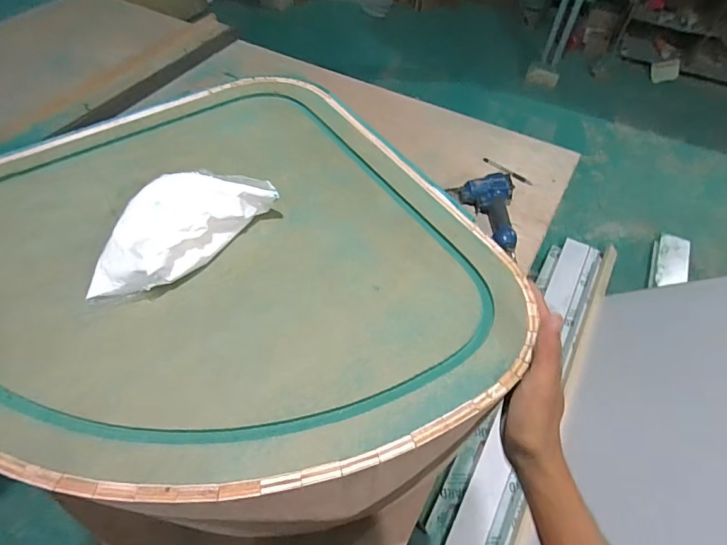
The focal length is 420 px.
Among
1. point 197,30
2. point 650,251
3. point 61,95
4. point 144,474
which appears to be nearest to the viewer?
point 144,474

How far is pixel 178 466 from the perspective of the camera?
314mm

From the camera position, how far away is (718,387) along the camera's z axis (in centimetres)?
114.1

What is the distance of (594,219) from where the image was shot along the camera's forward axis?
2.096 m

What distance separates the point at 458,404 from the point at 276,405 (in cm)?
14.9

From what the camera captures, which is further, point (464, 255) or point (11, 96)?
point (11, 96)

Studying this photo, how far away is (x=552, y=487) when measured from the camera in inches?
13.10

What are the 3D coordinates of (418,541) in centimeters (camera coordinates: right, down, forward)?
(16.4, 80.1, 124.1)

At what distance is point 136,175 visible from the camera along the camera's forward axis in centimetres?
49.1

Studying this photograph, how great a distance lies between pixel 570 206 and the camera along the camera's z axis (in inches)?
83.58

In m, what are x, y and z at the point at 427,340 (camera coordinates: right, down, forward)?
(0.058, 0.062, 0.376)

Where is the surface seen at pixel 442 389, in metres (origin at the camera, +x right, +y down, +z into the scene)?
(0.066, 0.098, 0.350)

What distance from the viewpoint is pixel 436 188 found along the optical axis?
0.486m

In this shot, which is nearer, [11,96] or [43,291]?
[43,291]

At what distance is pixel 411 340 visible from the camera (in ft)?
1.232

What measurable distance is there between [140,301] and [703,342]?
5.143 feet

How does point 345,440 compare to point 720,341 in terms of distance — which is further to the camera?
point 720,341

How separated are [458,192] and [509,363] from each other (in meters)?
0.655

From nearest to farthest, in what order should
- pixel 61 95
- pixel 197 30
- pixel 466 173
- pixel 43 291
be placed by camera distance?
pixel 43 291, pixel 466 173, pixel 61 95, pixel 197 30

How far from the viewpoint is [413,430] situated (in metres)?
0.332

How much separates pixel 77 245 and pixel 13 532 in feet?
4.700

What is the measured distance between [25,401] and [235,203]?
243 mm

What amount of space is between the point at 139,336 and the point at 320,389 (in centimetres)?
17.5
